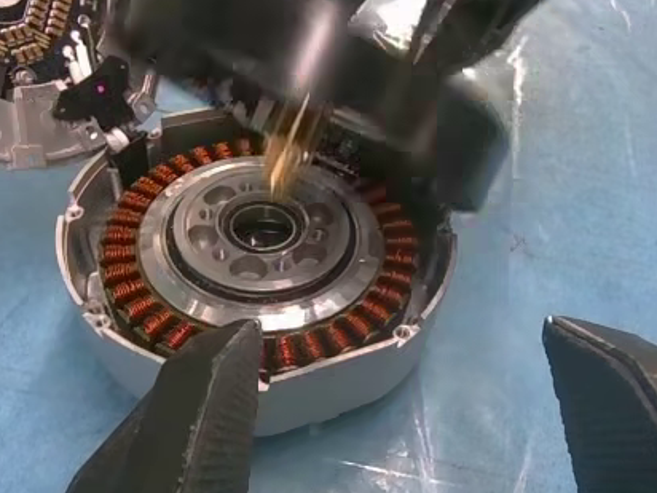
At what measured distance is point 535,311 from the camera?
0.577ft

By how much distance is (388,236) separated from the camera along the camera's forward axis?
6.05 inches

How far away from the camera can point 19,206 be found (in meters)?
0.19

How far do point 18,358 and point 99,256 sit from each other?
0.117ft

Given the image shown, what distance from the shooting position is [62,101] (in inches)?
6.04

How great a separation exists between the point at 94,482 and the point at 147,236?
0.09 metres

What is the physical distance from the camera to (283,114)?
0.384ft

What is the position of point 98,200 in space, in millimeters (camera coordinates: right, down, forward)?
(-56, -11, 154)

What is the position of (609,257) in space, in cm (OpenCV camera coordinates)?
(8.8, 0.4, 19.2)

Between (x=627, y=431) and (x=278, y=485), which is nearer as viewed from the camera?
(x=627, y=431)

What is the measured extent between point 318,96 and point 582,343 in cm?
5.7

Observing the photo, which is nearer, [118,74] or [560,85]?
[118,74]

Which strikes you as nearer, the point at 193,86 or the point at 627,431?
the point at 627,431

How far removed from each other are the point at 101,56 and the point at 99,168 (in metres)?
0.03

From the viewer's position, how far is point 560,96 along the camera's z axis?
0.819 ft

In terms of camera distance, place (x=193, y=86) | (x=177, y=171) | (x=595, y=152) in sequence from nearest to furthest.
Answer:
(x=193, y=86) < (x=177, y=171) < (x=595, y=152)

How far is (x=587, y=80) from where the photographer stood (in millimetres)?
259

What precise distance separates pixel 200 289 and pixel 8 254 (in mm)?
71

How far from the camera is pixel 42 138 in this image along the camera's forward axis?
15.0cm

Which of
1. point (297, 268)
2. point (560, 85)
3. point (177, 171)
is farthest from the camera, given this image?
point (560, 85)

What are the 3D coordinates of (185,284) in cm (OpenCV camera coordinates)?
(-3.1, 0.9, 13.8)

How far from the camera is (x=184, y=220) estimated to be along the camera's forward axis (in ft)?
0.49

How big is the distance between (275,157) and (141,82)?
0.187 ft
